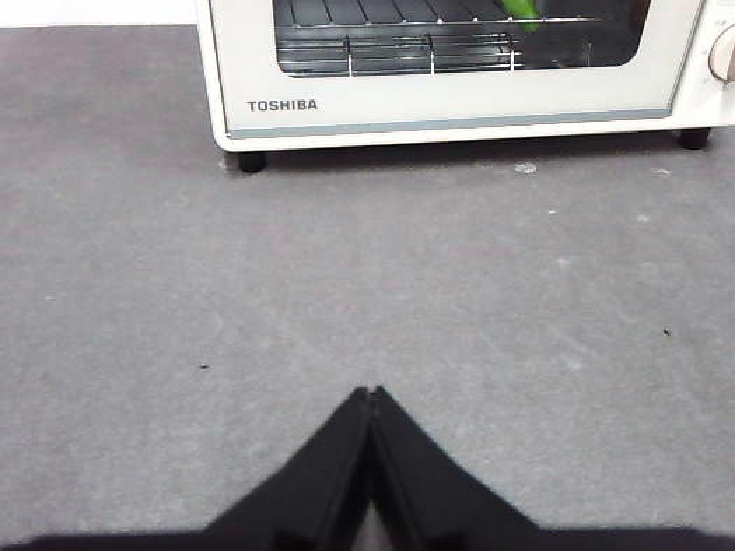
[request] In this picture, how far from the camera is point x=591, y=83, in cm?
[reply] Approx. 41 cm.
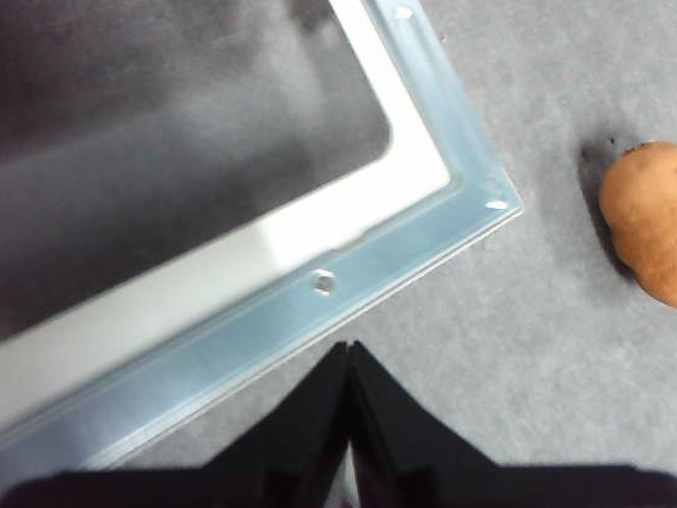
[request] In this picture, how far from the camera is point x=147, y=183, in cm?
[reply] Approx. 21 cm.
